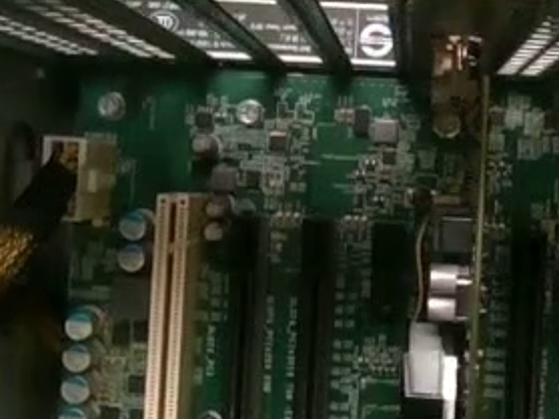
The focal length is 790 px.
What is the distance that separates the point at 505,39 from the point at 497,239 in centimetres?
8.6

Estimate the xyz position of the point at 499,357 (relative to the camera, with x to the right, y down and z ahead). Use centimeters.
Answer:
(6.5, 4.4, 22.8)

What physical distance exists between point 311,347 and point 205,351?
3.2 cm

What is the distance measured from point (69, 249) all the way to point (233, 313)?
53 millimetres

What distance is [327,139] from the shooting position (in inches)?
9.25

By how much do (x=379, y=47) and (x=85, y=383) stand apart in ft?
0.427

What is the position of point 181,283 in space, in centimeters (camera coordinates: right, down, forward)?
(-2.7, 2.0, 23.0)

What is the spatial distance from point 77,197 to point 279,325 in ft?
0.223

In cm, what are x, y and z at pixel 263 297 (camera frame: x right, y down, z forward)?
(-0.4, 2.6, 23.9)

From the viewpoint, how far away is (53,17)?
0.173 metres

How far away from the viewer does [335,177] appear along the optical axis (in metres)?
0.235

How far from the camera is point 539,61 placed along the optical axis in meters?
0.187

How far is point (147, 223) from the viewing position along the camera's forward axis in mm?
239

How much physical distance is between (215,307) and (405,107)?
0.269 ft

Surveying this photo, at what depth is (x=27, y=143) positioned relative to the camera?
9.22 inches

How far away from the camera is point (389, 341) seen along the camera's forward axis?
0.234 meters

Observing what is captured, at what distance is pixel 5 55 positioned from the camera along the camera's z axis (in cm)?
21.8

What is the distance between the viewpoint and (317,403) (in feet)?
0.778
